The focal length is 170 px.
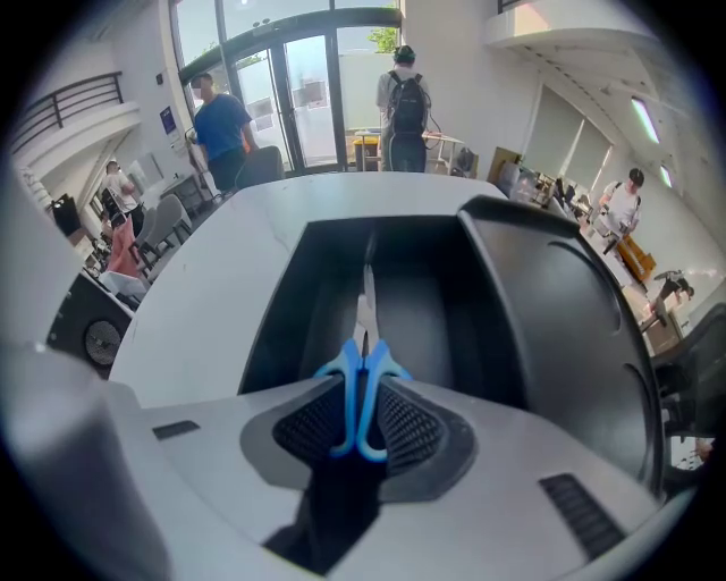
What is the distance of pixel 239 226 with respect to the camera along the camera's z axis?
263 mm

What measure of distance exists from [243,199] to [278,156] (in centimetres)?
71.6

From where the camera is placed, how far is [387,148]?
1.099 metres

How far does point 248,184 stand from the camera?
0.867 meters

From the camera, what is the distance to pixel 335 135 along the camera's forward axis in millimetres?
2180

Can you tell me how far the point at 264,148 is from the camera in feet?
2.436

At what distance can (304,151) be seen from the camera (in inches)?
93.41

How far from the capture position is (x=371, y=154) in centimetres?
217.0

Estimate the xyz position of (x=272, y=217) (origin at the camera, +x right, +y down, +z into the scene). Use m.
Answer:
(-0.161, -0.130, 0.262)

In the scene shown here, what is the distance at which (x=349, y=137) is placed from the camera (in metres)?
2.238

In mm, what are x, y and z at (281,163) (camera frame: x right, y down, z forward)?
(-475, -731, 783)

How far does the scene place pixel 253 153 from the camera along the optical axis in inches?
30.10

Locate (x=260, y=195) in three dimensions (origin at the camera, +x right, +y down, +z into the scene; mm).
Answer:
(-244, -224, 330)
